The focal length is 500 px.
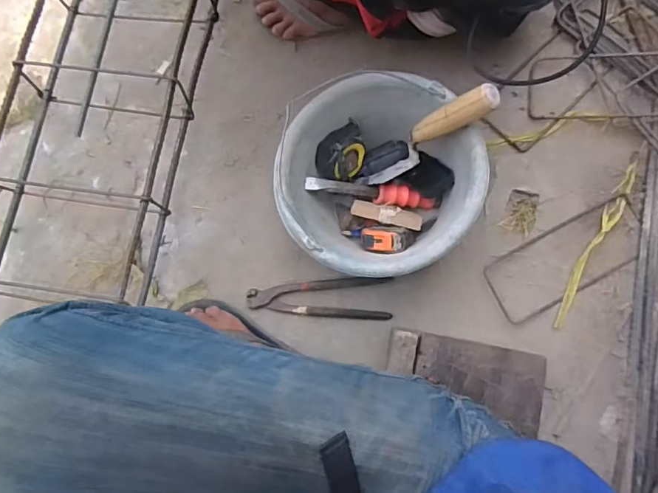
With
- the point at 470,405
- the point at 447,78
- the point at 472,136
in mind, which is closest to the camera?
the point at 470,405

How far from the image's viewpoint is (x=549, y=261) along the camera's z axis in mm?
737

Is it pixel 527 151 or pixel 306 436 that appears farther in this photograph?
pixel 527 151

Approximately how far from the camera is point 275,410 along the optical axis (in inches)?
13.45

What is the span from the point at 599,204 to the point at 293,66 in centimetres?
51.4

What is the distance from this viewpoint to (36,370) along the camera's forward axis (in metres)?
0.27

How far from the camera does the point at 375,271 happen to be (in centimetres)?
61.9

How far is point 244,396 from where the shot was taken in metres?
0.33

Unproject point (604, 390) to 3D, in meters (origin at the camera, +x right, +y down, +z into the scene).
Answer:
(0.375, 0.196, 0.704)

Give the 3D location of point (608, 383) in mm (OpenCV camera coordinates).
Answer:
(381, 187, 704)

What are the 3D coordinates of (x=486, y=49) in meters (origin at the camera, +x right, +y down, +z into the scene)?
(0.238, -0.299, 0.775)

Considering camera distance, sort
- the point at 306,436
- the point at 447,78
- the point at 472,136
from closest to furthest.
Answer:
the point at 306,436 → the point at 472,136 → the point at 447,78

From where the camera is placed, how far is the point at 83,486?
0.914ft

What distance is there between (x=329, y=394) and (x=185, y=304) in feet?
1.48

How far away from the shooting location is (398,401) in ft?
1.41

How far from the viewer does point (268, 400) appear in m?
0.34

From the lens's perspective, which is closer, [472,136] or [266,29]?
[472,136]

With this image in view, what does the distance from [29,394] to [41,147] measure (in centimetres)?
66.5

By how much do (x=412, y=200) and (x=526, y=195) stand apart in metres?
0.17

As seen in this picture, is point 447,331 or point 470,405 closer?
point 470,405

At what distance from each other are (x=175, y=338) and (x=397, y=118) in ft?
1.63

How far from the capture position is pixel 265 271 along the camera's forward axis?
2.563 ft

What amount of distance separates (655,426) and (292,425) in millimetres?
580
